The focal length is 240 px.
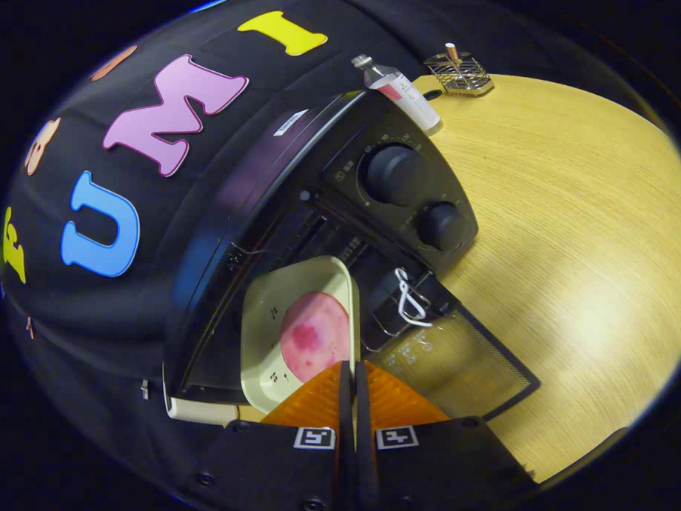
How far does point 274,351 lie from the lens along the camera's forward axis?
0.662 feet

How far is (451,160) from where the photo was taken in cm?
28.8

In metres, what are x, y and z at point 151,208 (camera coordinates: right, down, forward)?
(-0.517, -0.154, 0.500)

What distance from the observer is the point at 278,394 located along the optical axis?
0.579 feet

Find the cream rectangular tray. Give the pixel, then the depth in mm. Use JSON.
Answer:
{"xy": [285, 316], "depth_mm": 208}

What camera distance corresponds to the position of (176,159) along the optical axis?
476 mm

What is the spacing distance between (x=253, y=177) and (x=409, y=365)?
23.3 centimetres

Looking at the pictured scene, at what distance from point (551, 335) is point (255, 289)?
0.283 metres

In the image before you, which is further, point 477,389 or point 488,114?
point 488,114

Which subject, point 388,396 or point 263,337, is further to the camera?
point 263,337

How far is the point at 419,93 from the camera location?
0.279 m

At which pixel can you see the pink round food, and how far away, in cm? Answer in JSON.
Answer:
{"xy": [314, 335], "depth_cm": 17.6}

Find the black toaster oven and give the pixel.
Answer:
(314,212)

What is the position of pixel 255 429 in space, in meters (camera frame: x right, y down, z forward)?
(-0.031, 0.068, 0.059)

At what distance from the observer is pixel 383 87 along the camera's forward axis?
0.263m

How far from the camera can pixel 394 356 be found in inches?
9.01

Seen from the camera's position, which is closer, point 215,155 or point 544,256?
point 544,256

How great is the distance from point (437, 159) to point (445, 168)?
1.2 centimetres

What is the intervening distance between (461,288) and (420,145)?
0.158 m

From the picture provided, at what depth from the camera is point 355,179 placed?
0.124 metres
